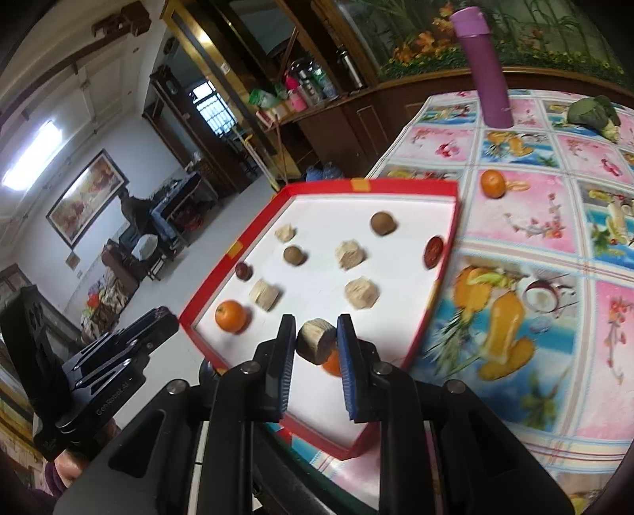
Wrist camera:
How far does the surface at 205,242 lie from the point of view of this shot (m)? Number only.

2.88

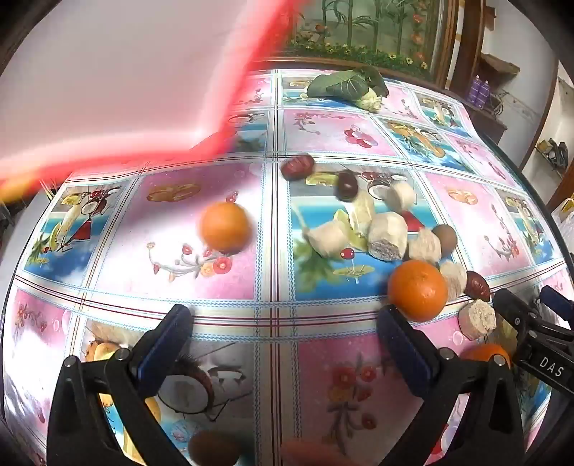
How far does the surface at 400,112 lie from the point of view of this shot (m)? Number only.

0.32

